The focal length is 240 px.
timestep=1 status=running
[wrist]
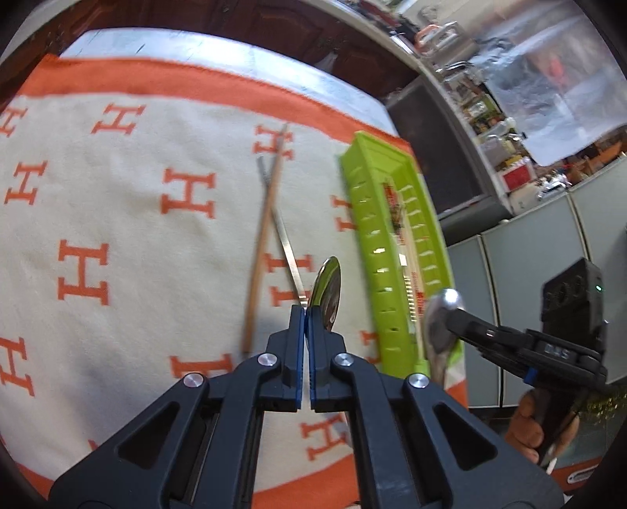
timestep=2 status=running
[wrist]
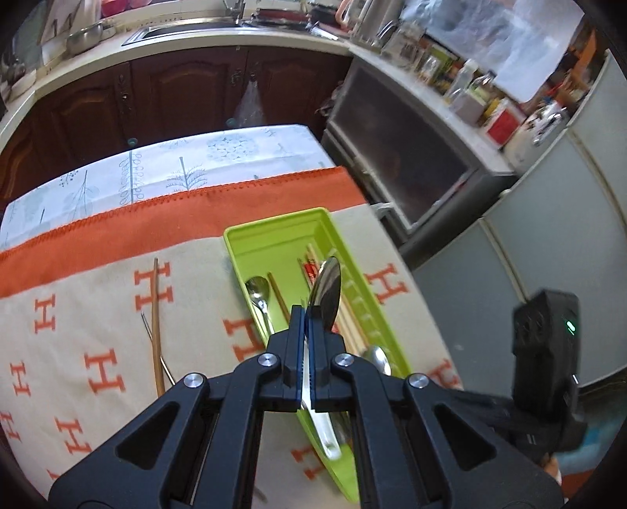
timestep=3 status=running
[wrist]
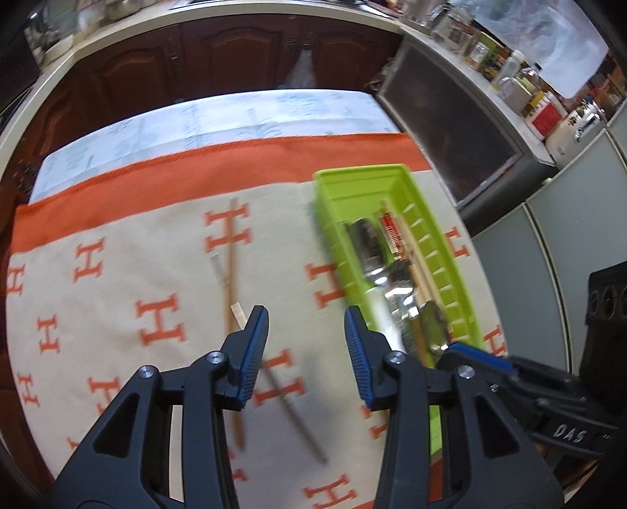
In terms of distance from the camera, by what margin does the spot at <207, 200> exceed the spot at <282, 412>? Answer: around 6.4 cm
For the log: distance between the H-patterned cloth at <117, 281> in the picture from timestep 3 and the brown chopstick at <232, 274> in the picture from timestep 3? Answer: around 12.1 cm
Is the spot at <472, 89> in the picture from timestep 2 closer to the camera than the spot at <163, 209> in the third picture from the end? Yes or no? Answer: no
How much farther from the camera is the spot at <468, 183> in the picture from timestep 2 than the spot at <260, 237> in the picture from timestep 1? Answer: 26.4 cm
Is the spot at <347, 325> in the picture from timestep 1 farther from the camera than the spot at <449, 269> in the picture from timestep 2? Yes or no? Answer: no
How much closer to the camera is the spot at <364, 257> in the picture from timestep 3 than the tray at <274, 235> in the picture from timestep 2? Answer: 3.9 cm
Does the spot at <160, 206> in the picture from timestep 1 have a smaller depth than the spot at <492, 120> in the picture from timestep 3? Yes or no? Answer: yes
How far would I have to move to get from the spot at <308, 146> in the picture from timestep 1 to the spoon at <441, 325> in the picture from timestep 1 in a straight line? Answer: around 22.9 cm
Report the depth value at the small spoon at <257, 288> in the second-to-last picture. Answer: around 22.9 cm
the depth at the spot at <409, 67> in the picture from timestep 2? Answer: around 63.2 cm
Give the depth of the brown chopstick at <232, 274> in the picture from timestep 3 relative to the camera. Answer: around 20.7 cm
